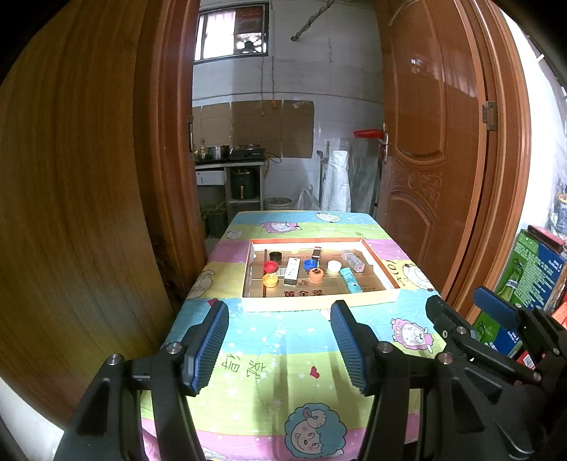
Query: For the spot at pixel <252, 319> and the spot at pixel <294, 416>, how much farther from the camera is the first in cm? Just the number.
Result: 14.9
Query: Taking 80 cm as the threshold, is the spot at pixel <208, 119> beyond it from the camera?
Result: yes
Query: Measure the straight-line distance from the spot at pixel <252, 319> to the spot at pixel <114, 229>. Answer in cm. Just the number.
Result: 25.6
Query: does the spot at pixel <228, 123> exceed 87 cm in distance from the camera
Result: yes
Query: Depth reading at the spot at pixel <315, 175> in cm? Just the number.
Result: 233.1
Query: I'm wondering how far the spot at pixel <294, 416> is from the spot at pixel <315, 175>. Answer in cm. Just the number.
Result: 238.6
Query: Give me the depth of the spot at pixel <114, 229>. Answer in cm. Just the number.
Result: 20.6
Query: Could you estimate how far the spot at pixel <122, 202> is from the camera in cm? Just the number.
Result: 21.7
